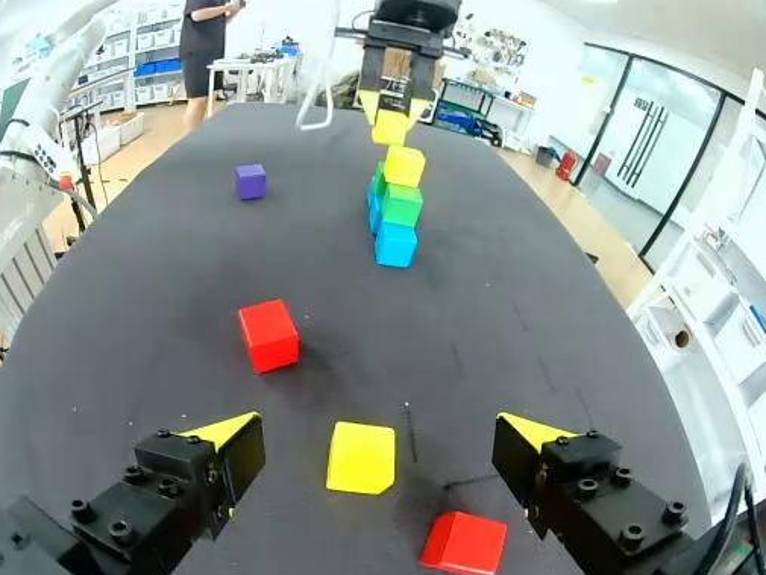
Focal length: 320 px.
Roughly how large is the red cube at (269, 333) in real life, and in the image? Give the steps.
True size ≈ 4.0 cm
Edge pixels: (261, 304), (280, 367)
Apparent size = √((280 − 261)² + (367 − 304)²) = 66 px
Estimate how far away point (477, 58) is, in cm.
289.0
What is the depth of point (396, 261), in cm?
28.7
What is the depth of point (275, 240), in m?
0.28
